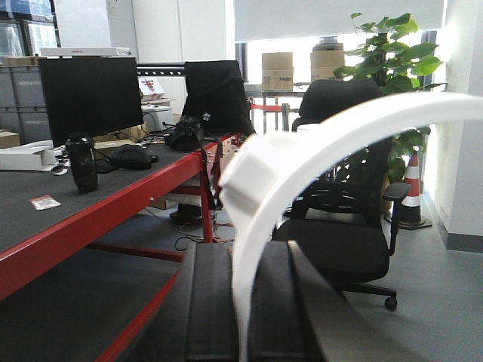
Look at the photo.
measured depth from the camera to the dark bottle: 1.29 metres
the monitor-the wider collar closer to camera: the wider collar
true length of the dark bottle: 0.22 metres
